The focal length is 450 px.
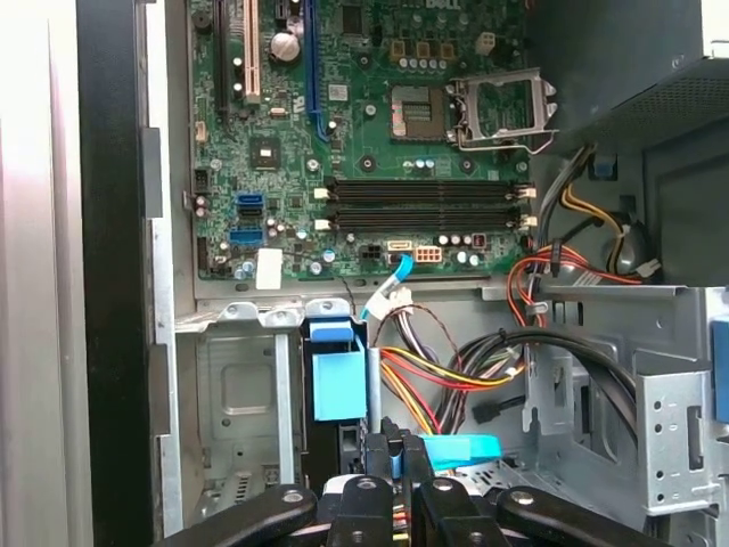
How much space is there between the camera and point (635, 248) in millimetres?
356

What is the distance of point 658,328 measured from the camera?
0.733 feet

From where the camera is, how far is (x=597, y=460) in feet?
0.904

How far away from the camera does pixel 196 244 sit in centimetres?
30.0

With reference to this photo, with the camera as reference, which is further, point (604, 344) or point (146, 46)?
point (604, 344)

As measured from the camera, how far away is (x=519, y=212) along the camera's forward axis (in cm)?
31.9

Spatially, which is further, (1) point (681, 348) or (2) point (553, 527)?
(1) point (681, 348)

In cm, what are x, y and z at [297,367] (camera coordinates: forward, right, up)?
(18.0, -2.7, -3.5)

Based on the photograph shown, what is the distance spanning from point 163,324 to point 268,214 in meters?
0.162

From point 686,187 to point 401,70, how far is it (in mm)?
225

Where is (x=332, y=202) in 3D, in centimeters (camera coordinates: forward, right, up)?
(30.7, -2.2, 5.2)

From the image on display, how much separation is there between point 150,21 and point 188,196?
142mm

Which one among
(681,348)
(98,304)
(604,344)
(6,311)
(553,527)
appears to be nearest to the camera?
(553,527)

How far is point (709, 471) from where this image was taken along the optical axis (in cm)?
19.6

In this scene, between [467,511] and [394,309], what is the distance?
8.60 inches

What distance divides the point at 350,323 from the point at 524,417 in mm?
174

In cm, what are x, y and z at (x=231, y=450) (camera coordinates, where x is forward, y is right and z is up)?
(31.5, -9.3, -12.0)

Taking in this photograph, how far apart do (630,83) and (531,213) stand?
3.89 inches

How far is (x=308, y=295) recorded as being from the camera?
317 millimetres

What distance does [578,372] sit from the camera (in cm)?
34.9

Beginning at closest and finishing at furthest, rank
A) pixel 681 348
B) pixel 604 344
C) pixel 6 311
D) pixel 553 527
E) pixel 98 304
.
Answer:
pixel 553 527 → pixel 98 304 → pixel 681 348 → pixel 604 344 → pixel 6 311

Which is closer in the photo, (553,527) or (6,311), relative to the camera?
(553,527)

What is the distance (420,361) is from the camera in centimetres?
26.7
